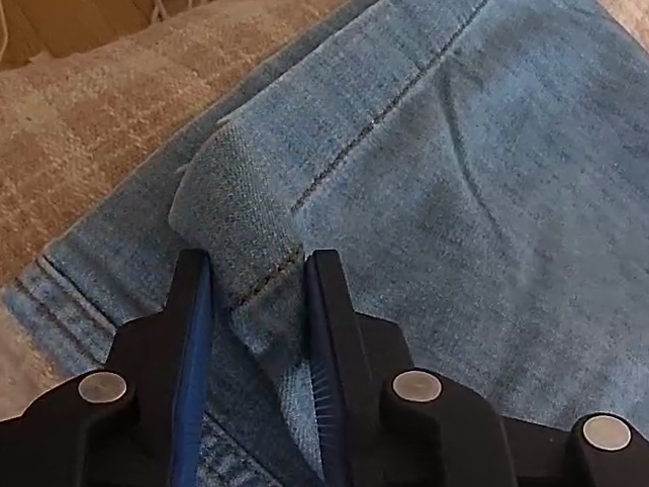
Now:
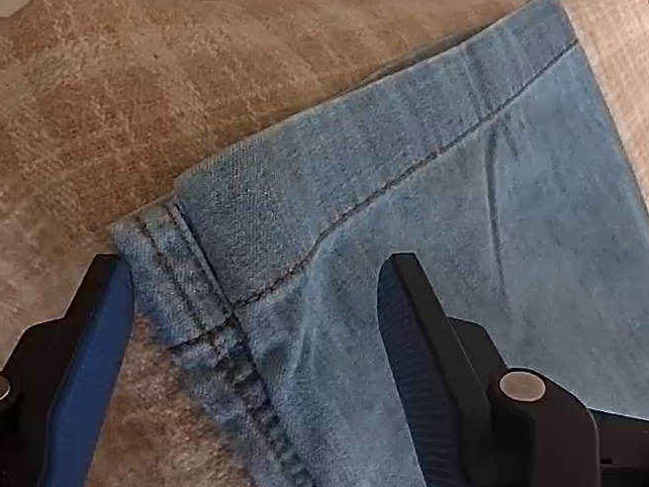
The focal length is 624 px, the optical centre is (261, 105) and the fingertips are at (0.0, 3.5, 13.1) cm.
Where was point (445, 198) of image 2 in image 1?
[394, 165]
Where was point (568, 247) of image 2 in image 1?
[580, 158]
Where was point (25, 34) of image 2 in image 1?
out of view
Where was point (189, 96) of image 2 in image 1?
[70, 144]
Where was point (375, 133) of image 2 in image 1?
[291, 131]
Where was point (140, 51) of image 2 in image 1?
[22, 118]
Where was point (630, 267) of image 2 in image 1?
out of view
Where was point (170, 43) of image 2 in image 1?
[51, 101]
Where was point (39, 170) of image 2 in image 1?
out of view
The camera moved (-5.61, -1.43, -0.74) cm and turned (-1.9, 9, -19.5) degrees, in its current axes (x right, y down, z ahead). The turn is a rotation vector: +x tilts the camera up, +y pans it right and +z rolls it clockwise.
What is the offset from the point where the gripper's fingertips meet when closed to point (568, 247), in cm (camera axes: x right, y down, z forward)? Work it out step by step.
Match in image 1: (580, 158)
Lens distortion: too large to triangulate
Estimated depth ≈ 22.4 cm
Right of the camera ≈ 12.3 cm
Down from the camera ≈ 5.7 cm
Offset = (right, down, depth) - fingertips = (12.3, 5.7, 22.4) - (0.0, 3.5, 13.1) = (12.3, 2.2, 9.3) cm
Between the fingers? no
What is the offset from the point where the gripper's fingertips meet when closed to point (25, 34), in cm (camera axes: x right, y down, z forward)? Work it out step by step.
Match in image 1: out of view, so can't triangulate
Estimated depth ≈ 15.1 cm
Right of the camera ≈ -6.0 cm
Down from the camera ≈ -1.8 cm
Offset = (right, down, depth) - fingertips = (-6.0, -1.8, 15.1) - (0.0, 3.5, 13.1) = (-6.0, -5.3, 2.0) cm
Between the fingers? no
